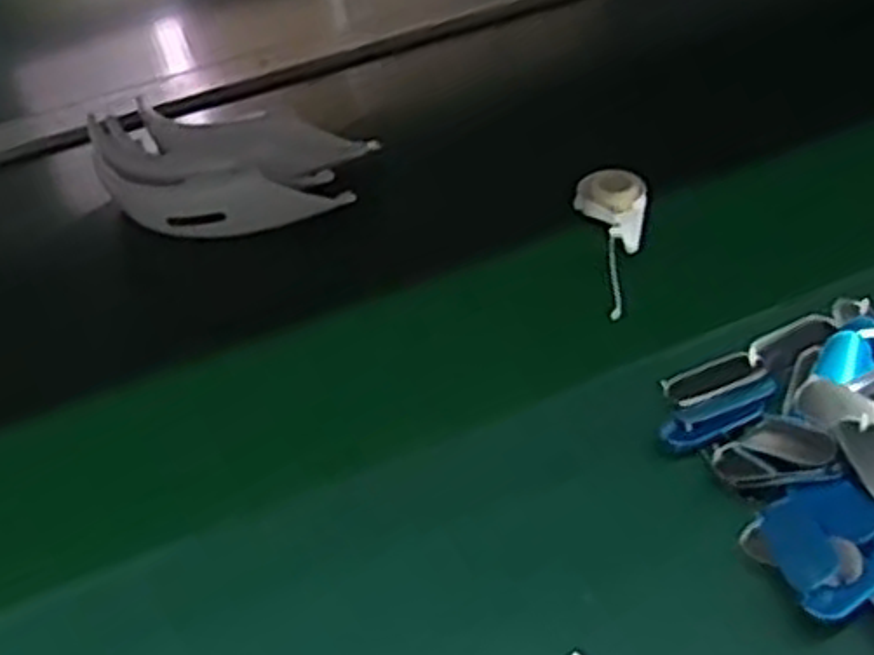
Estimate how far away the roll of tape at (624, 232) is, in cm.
70.8
